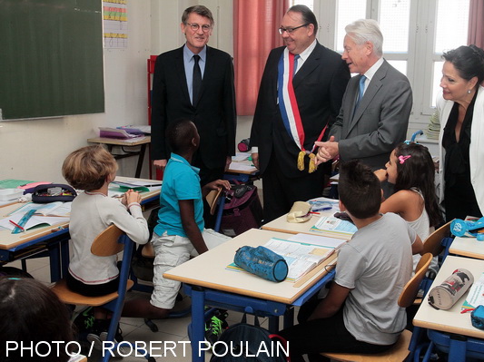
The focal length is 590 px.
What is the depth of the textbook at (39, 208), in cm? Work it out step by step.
Edge pixels: (14, 210), (70, 210)
Real span ~ 28.2 cm
Span in the image = 70 - 14 = 56 px
Distance = focal length * real span / span in the image = 590 * 28.2 / 56 = 297.1 cm
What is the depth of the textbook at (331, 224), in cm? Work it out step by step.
Edge pixels: (314, 225), (357, 229)
Real span ~ 20.7 cm
Span in the image = sqrt((357 - 314)**2 + (229 - 225)**2) = 43 px
Distance = focal length * real span / span in the image = 590 * 20.7 / 43 = 284.0 cm
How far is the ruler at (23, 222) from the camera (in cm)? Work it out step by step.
Edge pixels: (31, 209), (14, 233)
Real span ~ 13.6 cm
Span in the image = sqrt((31 - 14)**2 + (233 - 209)**2) = 29 px
Distance = focal length * real span / span in the image = 590 * 13.6 / 29 = 276.7 cm
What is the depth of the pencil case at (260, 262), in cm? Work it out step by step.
Edge pixels: (235, 252), (288, 274)
Real span ~ 20.1 cm
Span in the image = sqrt((288 - 235)**2 + (274 - 252)**2) = 57 px
Distance = focal length * real span / span in the image = 590 * 20.1 / 57 = 208.1 cm
